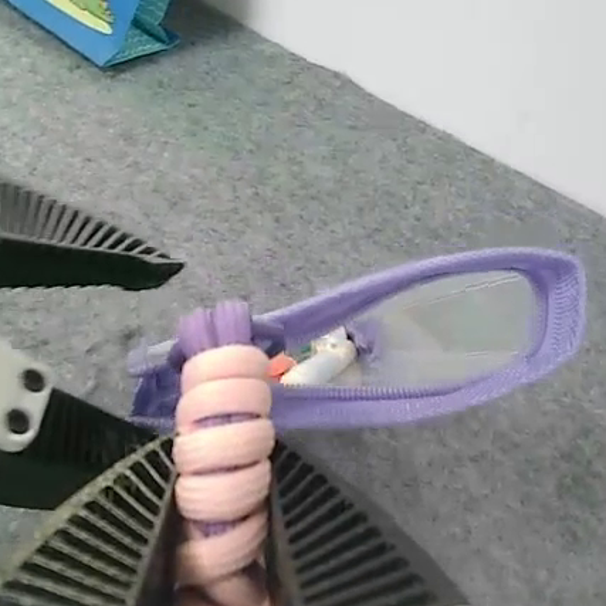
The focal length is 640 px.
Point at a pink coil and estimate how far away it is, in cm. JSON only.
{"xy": [222, 386], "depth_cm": 10.3}
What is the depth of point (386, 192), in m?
0.471
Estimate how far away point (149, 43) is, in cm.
53.7
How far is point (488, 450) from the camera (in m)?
0.346
